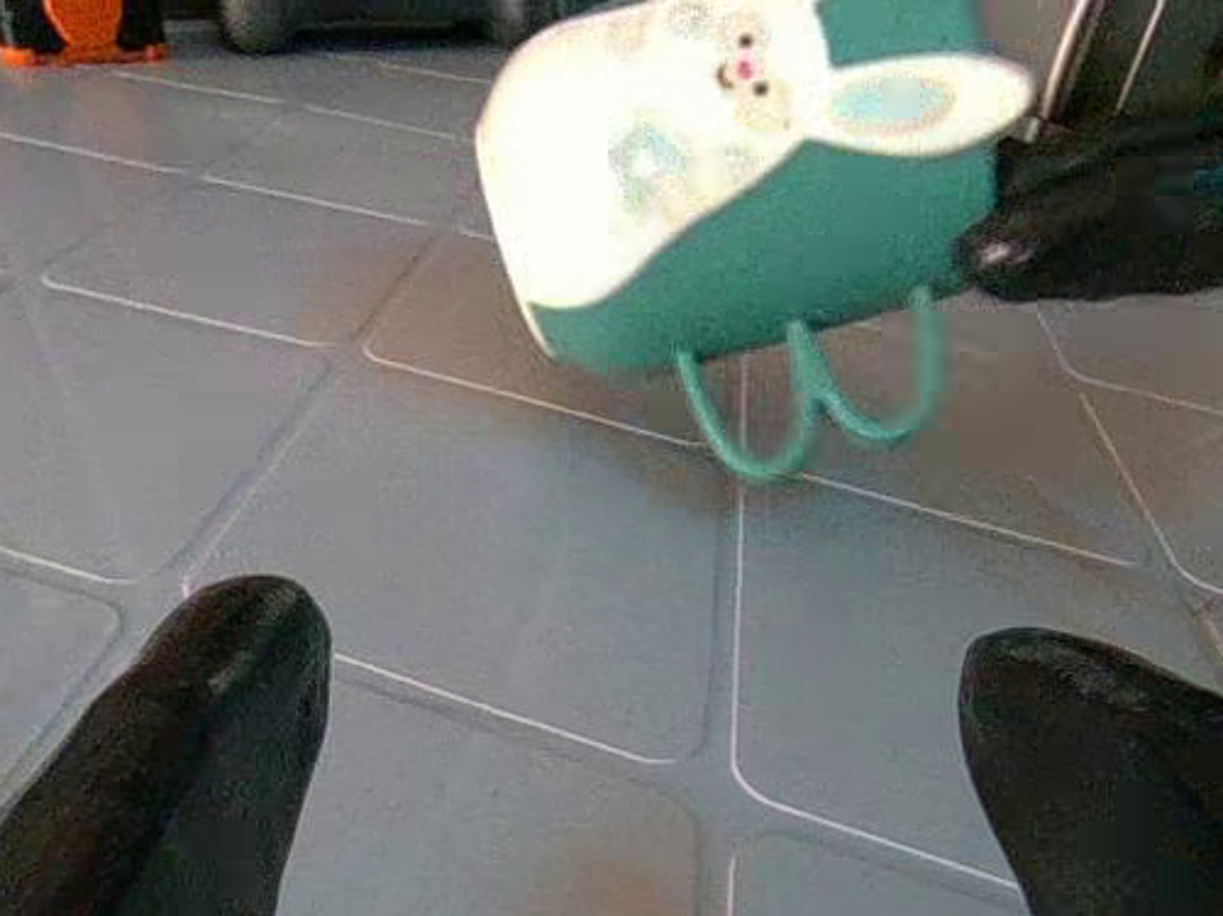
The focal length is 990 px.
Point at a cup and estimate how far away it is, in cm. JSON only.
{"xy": [762, 196], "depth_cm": 18.3}
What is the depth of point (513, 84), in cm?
20.5
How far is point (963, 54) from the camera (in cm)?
16.7
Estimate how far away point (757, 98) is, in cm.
17.6
